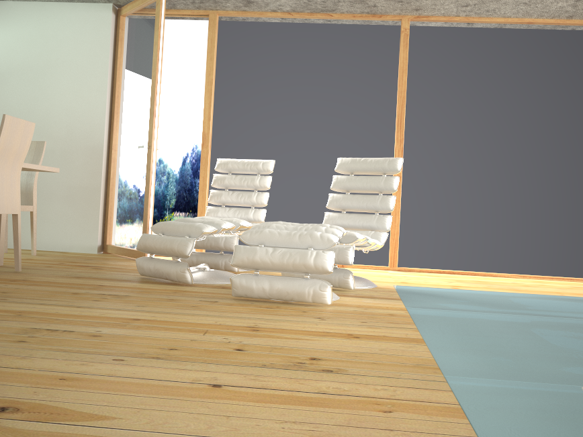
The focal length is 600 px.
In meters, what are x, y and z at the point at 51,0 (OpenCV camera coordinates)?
(-2.35, -2.14, 5.82)

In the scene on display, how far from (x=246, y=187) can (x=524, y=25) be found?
120 inches

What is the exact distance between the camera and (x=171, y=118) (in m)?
29.7

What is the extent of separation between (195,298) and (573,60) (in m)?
4.32

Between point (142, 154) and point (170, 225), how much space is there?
156 cm

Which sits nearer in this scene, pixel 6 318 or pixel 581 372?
pixel 581 372

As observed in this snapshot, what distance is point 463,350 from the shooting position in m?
2.30

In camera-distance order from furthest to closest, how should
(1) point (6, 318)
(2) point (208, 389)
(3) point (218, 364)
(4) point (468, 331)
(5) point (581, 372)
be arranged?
(4) point (468, 331) > (1) point (6, 318) > (5) point (581, 372) > (3) point (218, 364) > (2) point (208, 389)

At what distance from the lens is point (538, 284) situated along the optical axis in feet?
16.6

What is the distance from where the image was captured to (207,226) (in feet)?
12.7

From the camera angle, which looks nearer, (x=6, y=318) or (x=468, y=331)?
(x=6, y=318)

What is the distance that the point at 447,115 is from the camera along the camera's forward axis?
5.62 m

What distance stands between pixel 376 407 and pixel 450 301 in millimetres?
2275

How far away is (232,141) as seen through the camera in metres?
5.84

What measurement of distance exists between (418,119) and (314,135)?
3.33 feet

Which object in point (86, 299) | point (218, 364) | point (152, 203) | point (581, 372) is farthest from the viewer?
point (152, 203)

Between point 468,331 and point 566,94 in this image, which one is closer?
point 468,331

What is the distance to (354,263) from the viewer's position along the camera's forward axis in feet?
18.7

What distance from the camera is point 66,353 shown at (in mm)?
1955

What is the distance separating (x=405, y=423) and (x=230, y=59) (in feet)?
16.2

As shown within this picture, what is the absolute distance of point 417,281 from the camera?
4.77 meters

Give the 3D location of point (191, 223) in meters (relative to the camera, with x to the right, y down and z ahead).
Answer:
(-0.65, 0.03, 3.92)

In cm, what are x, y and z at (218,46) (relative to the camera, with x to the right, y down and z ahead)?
(-72, -170, 585)
